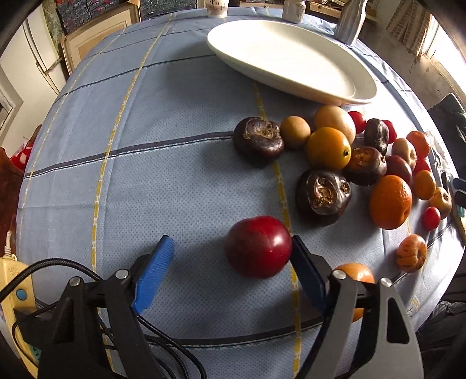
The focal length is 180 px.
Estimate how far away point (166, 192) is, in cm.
13.2
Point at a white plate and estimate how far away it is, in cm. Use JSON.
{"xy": [291, 55], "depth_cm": 20.5}
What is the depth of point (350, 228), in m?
0.12
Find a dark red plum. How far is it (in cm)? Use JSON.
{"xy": [258, 246], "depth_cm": 8.6}
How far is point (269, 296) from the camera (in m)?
0.11
